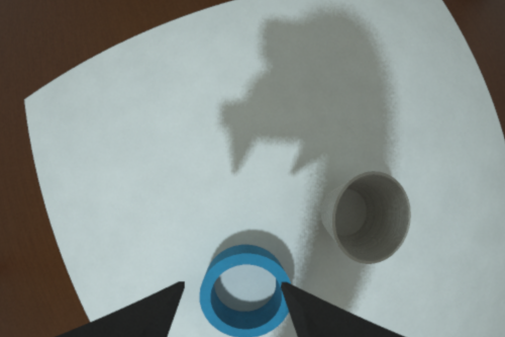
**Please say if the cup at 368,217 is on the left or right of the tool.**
I'd say right.

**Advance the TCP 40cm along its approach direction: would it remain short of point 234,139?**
No.

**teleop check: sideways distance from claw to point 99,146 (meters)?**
0.174m left, approximately.

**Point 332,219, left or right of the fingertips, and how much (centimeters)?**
Roughly 9.2cm right for point 332,219.

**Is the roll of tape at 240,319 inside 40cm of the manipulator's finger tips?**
Yes.

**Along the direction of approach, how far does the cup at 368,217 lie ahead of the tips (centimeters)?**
Approx. 16.1cm.

